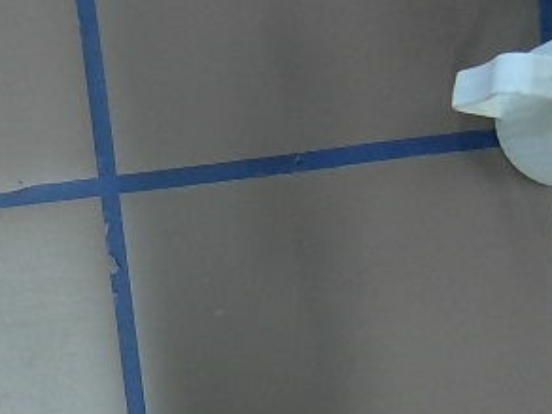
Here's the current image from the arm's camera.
Q1. What's the depth of the spot at pixel [2, 80] in this frame?
Options: 450 mm | 697 mm | 290 mm | 187 mm
A1. 450 mm

Q2. What distance is there between the spot at pixel [431, 104] and the spot at pixel [2, 80]?
Options: 346 mm | 97 mm | 148 mm | 226 mm
A2. 226 mm

Q3. So how far is the spot at pixel [157, 322] from the spot at pixel [29, 390]?
Options: 79 mm | 146 mm
A3. 79 mm

Q4. Work out how far the spot at pixel [29, 390] is from the camera's viewpoint.
Options: 453 mm | 241 mm | 128 mm | 68 mm
A4. 453 mm

Q5. How far is the spot at pixel [431, 104] from me, looking through this camera?
Options: 238 mm | 483 mm
A5. 483 mm

Q6. Give the depth of the spot at pixel [193, 144] relative to the camera.
Options: 134 mm | 307 mm | 464 mm | 202 mm
A6. 464 mm

